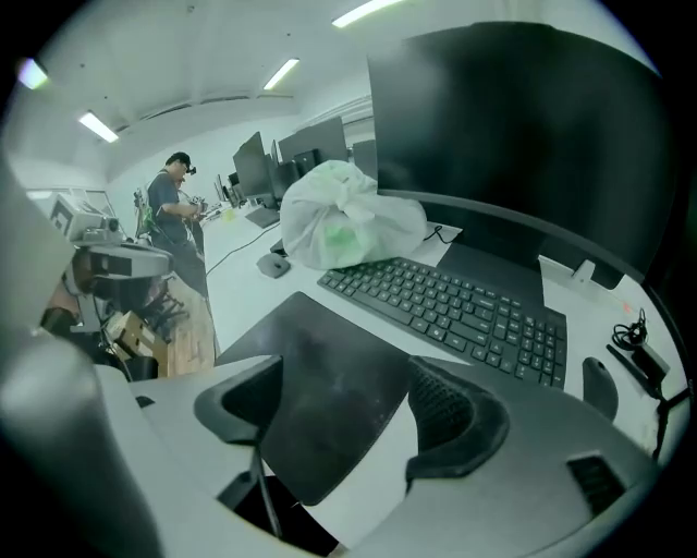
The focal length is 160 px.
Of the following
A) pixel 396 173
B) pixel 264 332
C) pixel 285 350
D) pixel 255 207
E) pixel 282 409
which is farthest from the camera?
pixel 255 207

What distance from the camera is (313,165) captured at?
80.2 cm

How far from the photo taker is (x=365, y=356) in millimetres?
202

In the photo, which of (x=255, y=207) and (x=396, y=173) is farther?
(x=255, y=207)

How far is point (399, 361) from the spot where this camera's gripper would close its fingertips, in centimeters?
12.2

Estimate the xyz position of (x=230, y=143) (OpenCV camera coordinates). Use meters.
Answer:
(-2.667, -3.036, 2.641)

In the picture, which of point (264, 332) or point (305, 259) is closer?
point (264, 332)

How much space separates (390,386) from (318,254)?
0.259 metres

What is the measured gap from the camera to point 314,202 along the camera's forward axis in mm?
276

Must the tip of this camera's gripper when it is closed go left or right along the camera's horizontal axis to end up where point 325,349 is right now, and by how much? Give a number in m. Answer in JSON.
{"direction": "left", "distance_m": 0.025}

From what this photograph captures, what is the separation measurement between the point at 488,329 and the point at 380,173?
342 mm

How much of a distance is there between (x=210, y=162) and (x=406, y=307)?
460.2 centimetres

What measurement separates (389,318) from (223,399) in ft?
0.715

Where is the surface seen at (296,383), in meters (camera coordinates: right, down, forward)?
(-0.066, 0.139, 0.188)

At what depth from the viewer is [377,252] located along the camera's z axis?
28.9 cm

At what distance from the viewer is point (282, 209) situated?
32.3cm

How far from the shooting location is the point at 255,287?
1.199 feet

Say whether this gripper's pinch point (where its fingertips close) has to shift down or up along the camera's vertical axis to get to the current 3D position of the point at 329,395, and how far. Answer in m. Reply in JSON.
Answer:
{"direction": "down", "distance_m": 0.089}

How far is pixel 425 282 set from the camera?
252mm

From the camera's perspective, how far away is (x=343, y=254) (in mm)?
289

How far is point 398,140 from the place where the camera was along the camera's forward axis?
0.250 m

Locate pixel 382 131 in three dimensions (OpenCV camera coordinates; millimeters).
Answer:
(69, -287, 259)

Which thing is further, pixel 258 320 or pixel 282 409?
pixel 258 320

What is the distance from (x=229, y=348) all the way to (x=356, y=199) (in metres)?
0.343

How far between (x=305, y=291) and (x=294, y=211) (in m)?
0.158

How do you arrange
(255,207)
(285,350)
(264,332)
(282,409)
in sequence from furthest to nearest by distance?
(255,207) > (264,332) > (285,350) > (282,409)

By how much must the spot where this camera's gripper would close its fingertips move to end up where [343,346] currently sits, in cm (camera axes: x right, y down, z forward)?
(0.1, 4.4, 11.4)
